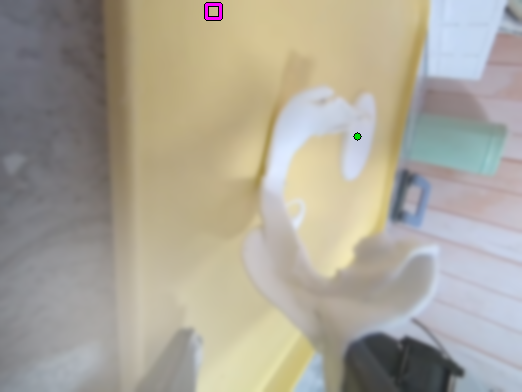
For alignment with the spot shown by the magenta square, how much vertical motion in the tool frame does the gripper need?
up by 8.7 centimetres
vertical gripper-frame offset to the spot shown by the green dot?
up by 0.8 centimetres
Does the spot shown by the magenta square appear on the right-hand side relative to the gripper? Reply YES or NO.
NO
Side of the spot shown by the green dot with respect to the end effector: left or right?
right
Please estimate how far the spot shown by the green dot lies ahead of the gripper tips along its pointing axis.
14.5 centimetres
